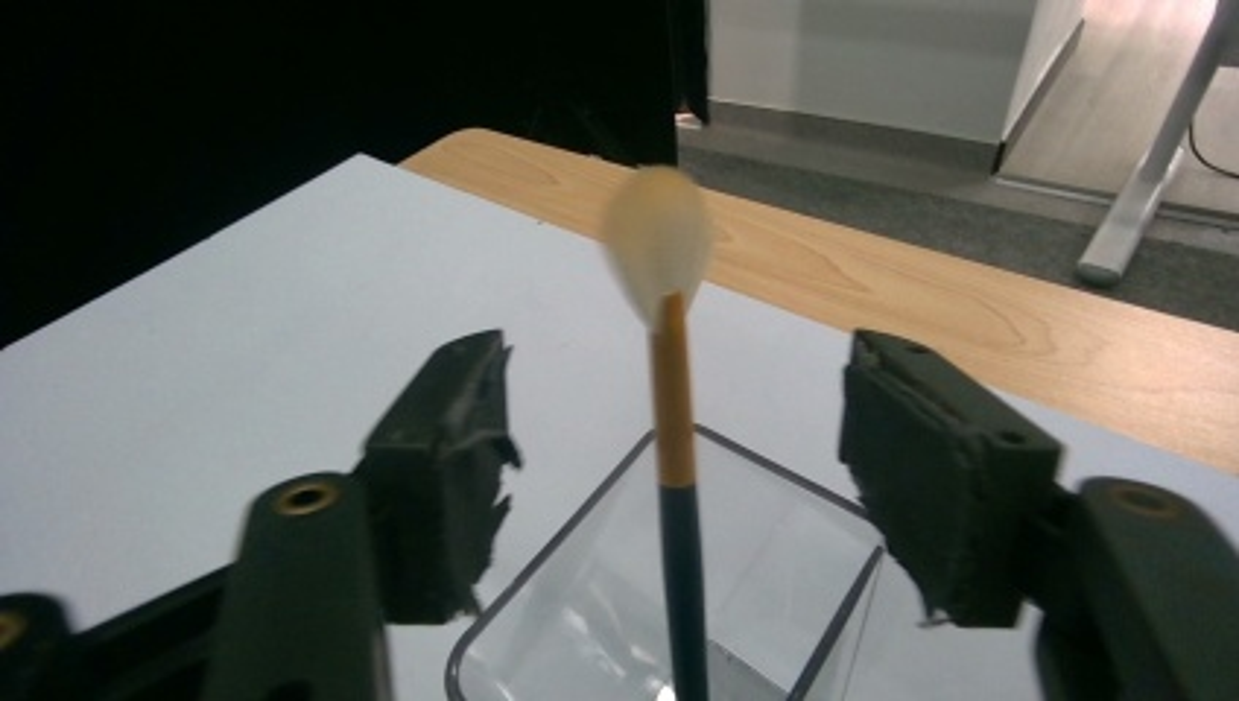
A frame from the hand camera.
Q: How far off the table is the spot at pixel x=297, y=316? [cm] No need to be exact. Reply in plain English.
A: It's 0 centimetres up.
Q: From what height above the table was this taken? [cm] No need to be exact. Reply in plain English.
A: The camera is at 20 centimetres.
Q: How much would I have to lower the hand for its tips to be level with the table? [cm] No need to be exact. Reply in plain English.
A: The drop is 11 centimetres.
